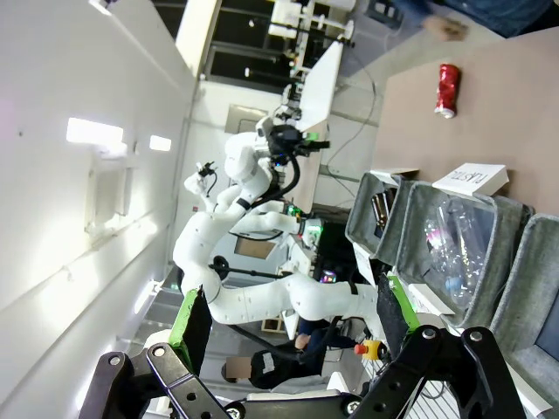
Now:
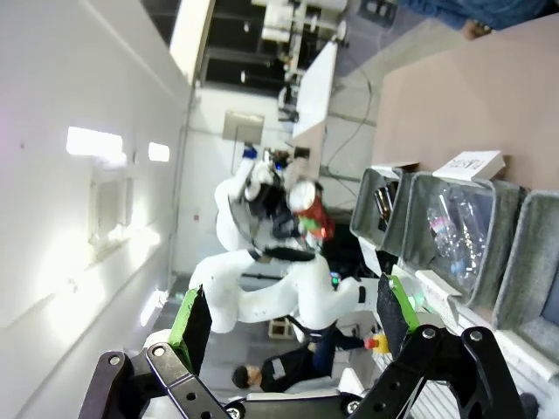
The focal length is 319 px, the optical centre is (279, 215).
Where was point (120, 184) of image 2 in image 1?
[119, 174]
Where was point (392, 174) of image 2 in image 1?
[391, 180]
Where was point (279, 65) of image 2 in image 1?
[285, 62]
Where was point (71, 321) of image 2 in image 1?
[63, 310]
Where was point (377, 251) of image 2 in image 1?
[371, 260]
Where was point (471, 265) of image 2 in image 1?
[466, 284]
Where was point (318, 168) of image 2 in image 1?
[318, 166]
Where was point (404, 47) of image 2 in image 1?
[412, 49]
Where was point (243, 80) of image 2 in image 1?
[247, 76]
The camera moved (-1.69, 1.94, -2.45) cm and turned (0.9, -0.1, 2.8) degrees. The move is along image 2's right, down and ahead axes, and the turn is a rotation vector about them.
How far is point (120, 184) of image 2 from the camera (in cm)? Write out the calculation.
Same point in image 1: (119, 174)
Lens distortion: too large to triangulate
Depth ≈ 300.7 cm
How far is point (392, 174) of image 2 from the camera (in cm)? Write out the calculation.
Same point in image 1: (391, 180)
Lens distortion: too large to triangulate
Depth ≈ 85.7 cm
